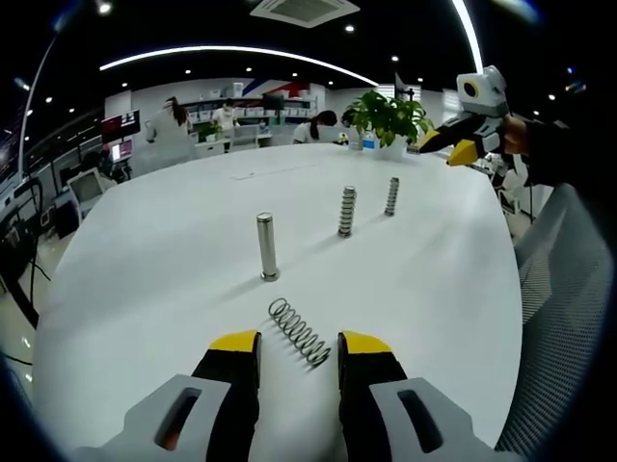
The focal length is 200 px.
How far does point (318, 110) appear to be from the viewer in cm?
595.2

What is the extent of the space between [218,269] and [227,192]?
249 mm

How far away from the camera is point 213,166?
2.128 feet

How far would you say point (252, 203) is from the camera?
326mm

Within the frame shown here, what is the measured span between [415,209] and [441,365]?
283 mm

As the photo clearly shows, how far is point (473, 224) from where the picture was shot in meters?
0.279

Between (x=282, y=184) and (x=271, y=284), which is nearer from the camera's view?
(x=271, y=284)

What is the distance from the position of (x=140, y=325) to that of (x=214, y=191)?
333 mm

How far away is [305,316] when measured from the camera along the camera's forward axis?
5.56 inches

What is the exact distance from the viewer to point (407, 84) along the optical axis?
3.942m

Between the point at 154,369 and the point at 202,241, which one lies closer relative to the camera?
the point at 154,369

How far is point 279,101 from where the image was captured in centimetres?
355.0

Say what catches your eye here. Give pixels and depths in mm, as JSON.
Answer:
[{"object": "loose spring", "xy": [298, 332], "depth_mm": 129}]

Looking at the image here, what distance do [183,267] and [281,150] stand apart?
0.908 m

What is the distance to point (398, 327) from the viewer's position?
12.8 cm

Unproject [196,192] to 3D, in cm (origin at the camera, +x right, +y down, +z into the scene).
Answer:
(-23.4, -10.1, 39.4)

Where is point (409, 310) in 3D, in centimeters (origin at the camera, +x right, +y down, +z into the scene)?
(8.4, 5.7, 14.1)

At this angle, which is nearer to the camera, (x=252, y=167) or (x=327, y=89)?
(x=252, y=167)
